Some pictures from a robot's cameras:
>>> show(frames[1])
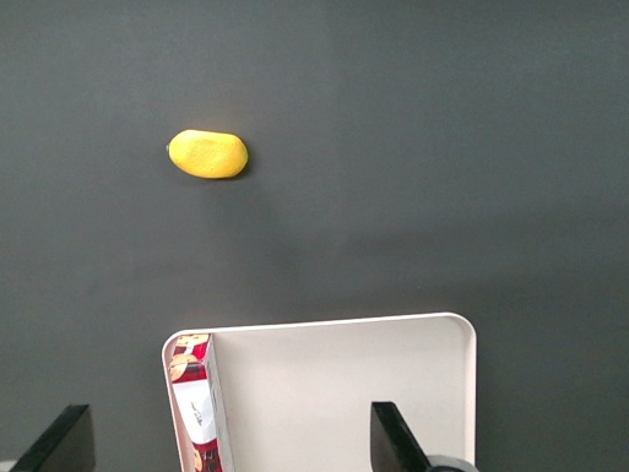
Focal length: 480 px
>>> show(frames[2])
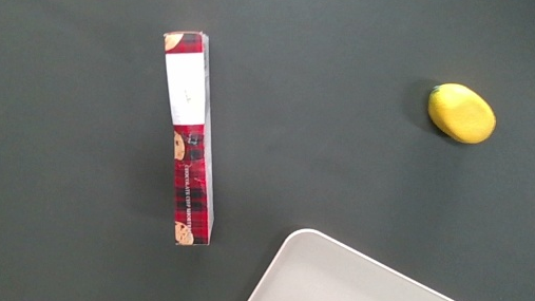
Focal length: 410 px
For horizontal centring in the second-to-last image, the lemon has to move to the right.
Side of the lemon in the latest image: right.
